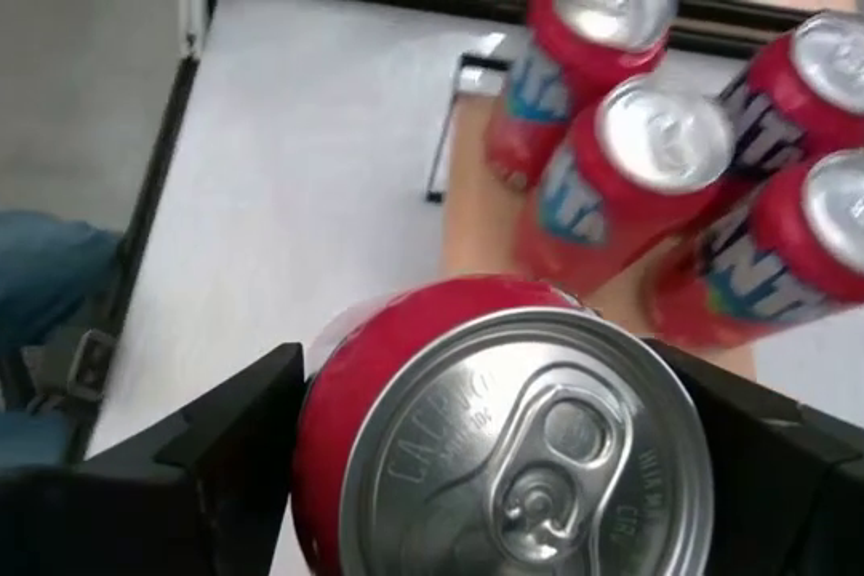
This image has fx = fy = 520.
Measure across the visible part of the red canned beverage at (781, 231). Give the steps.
Actual size: about 6.2 cm
Edges: (766, 184), (811, 318)
Size in pixels = sqrt((811 - 766)^2 + (318 - 184)^2) = 141 px
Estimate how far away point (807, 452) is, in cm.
6.0
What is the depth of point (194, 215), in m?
0.459
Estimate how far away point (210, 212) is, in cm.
46.2
